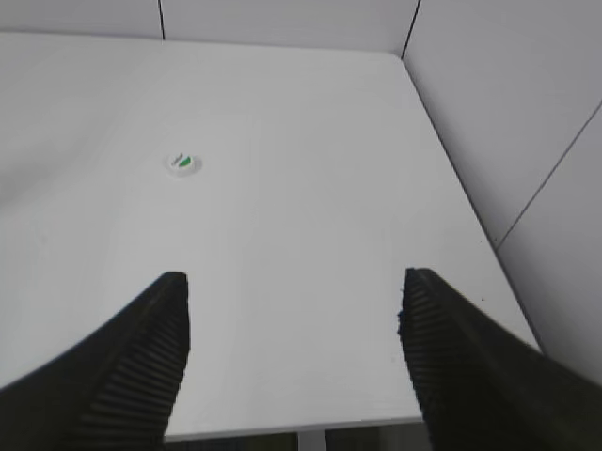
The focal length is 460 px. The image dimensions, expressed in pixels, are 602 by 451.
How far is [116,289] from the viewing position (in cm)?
42.2

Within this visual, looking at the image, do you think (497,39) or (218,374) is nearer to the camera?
(218,374)

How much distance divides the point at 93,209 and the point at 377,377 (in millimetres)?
326

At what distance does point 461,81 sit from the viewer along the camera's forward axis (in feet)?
1.977

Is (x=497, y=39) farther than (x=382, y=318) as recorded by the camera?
Yes

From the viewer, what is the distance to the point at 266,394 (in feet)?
1.239

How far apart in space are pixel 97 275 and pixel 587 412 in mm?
434

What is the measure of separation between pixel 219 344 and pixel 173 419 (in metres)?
0.068

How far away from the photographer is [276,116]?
2.053 feet

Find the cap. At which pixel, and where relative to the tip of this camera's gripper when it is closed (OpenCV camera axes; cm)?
[185, 163], offset (-13.5, -7.8, 41.5)

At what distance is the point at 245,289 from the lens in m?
0.439

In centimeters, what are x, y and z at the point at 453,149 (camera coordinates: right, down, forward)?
(20.6, -8.0, 63.4)

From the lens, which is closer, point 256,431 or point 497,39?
point 256,431

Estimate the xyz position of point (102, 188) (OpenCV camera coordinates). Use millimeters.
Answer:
(-217, -21, 501)

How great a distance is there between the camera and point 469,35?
58.1 centimetres

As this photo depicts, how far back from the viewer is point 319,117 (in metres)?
0.637

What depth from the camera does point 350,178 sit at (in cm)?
56.3

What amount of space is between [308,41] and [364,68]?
0.104 metres
